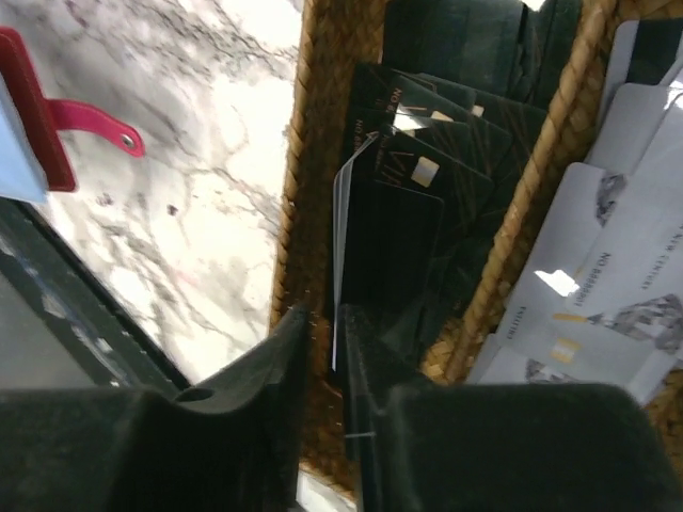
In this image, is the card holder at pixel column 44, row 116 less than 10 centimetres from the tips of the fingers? No
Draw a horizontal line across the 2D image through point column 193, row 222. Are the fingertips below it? Yes
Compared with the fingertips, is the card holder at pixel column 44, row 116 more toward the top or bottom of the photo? Top
